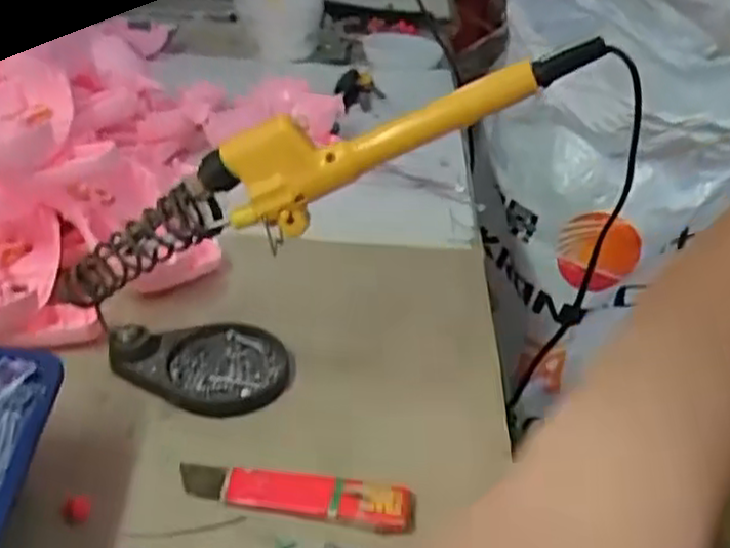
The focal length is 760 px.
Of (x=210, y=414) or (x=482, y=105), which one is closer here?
(x=482, y=105)

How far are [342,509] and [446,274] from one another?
0.747 ft

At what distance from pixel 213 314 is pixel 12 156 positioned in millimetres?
153

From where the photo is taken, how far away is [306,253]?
0.530 metres

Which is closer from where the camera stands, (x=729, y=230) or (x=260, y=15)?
(x=729, y=230)

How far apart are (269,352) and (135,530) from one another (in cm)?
12.9

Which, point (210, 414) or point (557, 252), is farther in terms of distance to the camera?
point (557, 252)

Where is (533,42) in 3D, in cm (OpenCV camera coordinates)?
(22.7, -31.2, 101.9)

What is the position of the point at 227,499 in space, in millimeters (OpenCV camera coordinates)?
(-63, 102, 343)

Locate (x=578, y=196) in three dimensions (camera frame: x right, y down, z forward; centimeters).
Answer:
(22.6, -8.2, 80.0)

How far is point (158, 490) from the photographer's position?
34.3 cm

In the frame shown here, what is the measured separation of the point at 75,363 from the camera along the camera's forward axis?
1.358 ft

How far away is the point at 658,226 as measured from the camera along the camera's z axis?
2.399 ft

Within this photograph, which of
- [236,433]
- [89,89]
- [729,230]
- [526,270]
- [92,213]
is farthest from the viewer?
[526,270]

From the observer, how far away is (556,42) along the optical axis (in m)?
1.047

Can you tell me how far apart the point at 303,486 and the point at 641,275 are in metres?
0.531

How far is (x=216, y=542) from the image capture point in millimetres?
324

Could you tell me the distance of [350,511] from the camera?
333mm

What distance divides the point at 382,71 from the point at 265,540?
637 mm

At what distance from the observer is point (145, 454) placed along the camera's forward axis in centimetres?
35.9

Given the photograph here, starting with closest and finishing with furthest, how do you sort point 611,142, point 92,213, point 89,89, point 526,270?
point 92,213 → point 89,89 → point 611,142 → point 526,270

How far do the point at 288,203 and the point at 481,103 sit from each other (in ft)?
0.321

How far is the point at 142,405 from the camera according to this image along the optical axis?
389 mm
